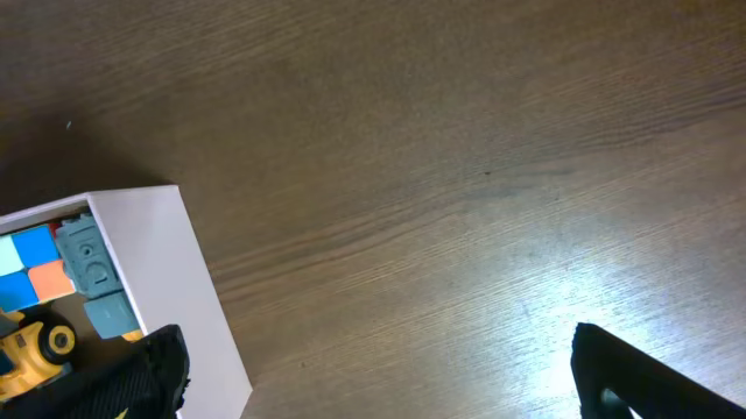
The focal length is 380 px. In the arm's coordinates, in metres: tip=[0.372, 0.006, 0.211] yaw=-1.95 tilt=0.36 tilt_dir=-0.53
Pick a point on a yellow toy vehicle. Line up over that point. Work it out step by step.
Yellow toy vehicle: at (37, 347)
Spot straight below the gripper: (356, 230)
Offset right in the image: about -0.232 m
Offset up in the image: about -0.082 m
Image right, in the arm's axes = (cos(yaw), sin(yaw)) = (cos(-1.95), sin(-1.95)) = (-0.370, -0.929)
Image up, in the arm's axes = (-sin(yaw), cos(yaw)) = (0.929, -0.370)
Move = offset right * image right + offset up * image up = -0.232 * (-0.370, -0.929) + (-0.082) * (0.929, -0.370) = (0.010, 0.246) m
Target = tip + move = (0.372, 0.006) + (0.010, 0.246) = (0.382, 0.252) m
Distance to move = sqrt(0.010^2 + 0.246^2) = 0.246 m
Lined up already (within 0.02 m)? 0.246 >= 0.02, so no
